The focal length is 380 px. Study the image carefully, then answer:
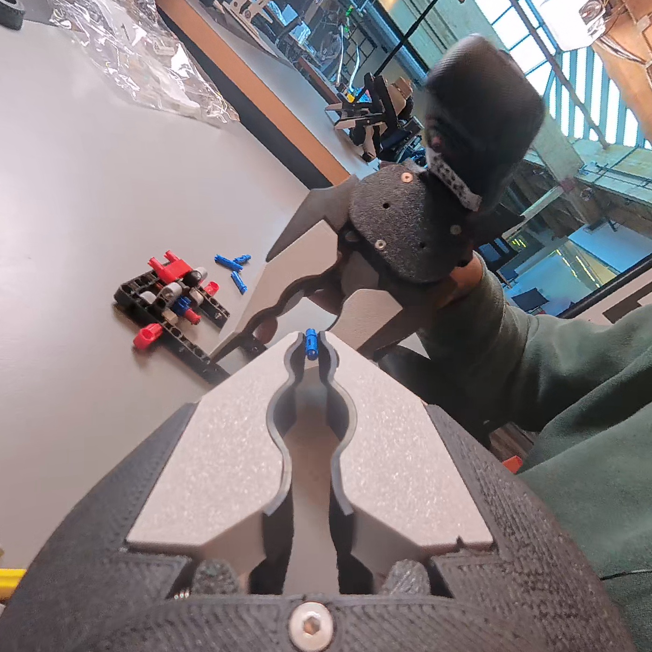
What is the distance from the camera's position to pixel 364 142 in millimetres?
1110

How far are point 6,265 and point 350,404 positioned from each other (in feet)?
0.567

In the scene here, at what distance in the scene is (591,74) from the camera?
17.238 feet

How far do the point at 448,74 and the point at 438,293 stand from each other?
10.2 cm

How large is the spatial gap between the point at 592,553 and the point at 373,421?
257 mm

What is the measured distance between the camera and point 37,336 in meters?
0.155

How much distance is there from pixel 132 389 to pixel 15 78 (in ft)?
0.833

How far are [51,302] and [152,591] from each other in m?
0.164

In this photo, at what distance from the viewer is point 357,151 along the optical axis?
1.120m

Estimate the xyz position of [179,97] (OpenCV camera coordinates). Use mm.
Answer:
(-172, -258, 468)

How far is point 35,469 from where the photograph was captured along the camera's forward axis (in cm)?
12.1

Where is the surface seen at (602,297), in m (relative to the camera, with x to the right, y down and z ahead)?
(0.584, -0.049, 0.832)

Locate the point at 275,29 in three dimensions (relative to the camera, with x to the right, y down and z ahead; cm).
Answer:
(-62.7, -349.2, 501.4)

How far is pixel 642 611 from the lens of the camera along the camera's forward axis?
20.0 centimetres

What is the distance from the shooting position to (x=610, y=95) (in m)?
5.281

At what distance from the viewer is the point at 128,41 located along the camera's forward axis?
0.458m

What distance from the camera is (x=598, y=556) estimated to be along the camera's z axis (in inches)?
9.22

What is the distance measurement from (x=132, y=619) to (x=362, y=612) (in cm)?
3.1
